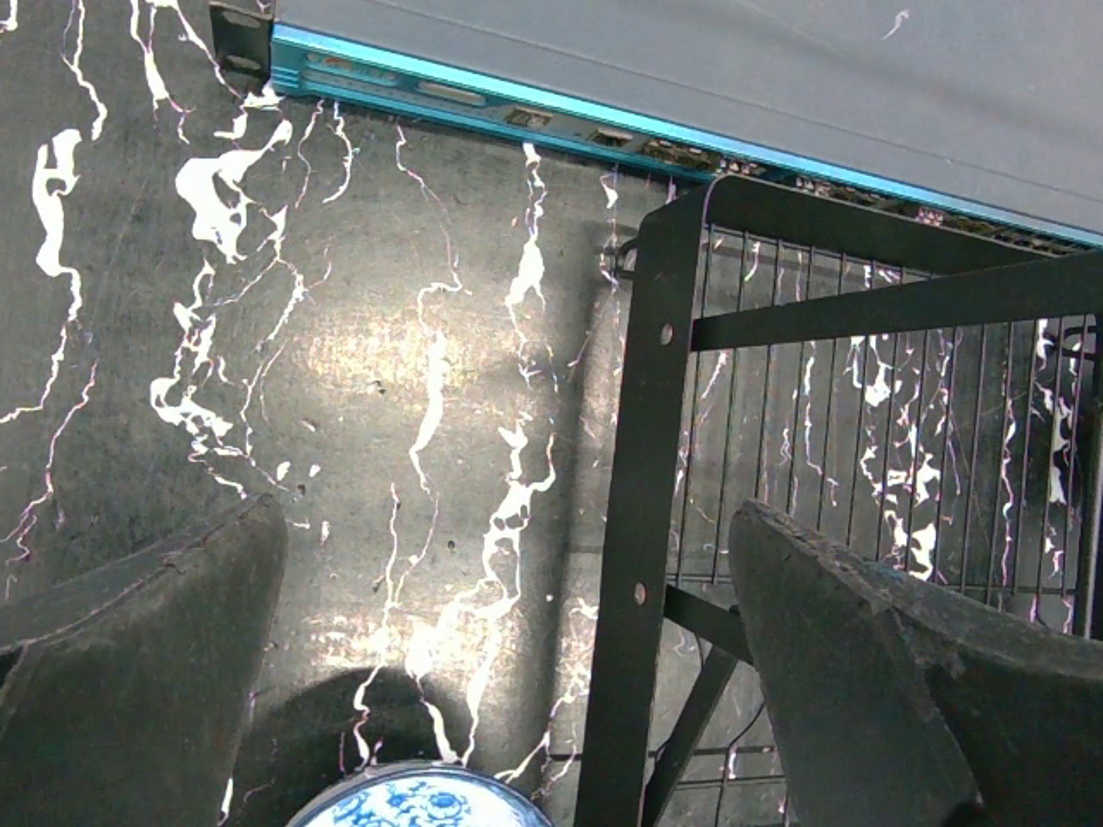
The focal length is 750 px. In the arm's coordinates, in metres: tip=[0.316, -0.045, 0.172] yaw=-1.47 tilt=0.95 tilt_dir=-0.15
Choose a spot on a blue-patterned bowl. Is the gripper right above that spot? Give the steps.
Blue-patterned bowl: pixel (416, 793)
Spot straight below the gripper: (384, 475)
Error right in the image: about 0.010 m
Error up in the image: about -0.122 m
Image right, in the arm's axes = (cos(yaw), sin(yaw)) = (cos(-1.47), sin(-1.47)) = (0.101, -0.995)
Image up, in the arm's axes = (-sin(yaw), cos(yaw)) = (0.995, 0.101)
Move = error right * image right + error up * image up = 0.010 * (0.101, -0.995) + (-0.122) * (0.995, 0.101) = (-0.120, -0.022) m
New position = tip + move = (0.316, -0.045) + (-0.120, -0.022) = (0.196, -0.067) m
Distance to move = sqrt((-0.120)^2 + (-0.022)^2) = 0.122 m
Lined up (within 0.02 m)? 0.122 >= 0.02, so no
